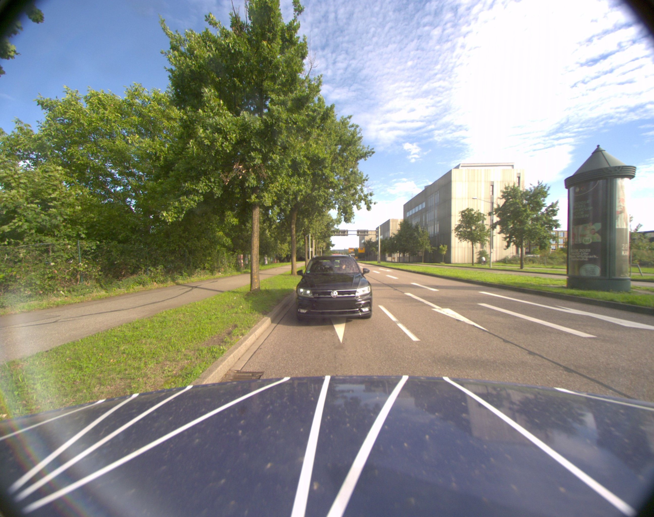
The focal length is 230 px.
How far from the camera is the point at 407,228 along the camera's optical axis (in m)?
66.9

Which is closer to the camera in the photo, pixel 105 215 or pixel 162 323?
pixel 162 323

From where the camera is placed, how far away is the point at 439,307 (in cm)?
735

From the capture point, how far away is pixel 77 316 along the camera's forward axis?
5.99 metres

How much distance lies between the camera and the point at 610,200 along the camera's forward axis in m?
7.93

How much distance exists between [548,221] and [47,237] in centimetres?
3884

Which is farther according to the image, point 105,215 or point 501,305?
point 105,215

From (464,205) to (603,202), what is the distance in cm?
5548

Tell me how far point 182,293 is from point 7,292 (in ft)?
14.3

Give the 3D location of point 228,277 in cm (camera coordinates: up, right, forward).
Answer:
(-118, -740, 1698)

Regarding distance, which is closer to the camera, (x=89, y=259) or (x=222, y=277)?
(x=89, y=259)

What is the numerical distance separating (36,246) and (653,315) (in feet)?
58.8

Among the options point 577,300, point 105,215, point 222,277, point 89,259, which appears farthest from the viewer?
point 222,277

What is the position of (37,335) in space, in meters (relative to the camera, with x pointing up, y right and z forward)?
(-1.48, -5.79, 4.58)

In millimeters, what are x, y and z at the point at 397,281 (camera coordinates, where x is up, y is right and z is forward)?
(-1334, 4525, 15138)

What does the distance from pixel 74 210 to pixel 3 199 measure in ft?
6.43

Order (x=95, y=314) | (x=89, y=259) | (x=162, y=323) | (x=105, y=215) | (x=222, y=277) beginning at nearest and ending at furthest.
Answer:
(x=162, y=323), (x=95, y=314), (x=89, y=259), (x=105, y=215), (x=222, y=277)

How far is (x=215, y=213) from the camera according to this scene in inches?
446

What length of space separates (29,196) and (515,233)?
40.3 metres

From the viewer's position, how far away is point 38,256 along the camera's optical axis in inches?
322

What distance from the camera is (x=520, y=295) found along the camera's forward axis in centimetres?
916

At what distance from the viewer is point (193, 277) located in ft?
43.7

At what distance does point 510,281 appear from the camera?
38.5 feet
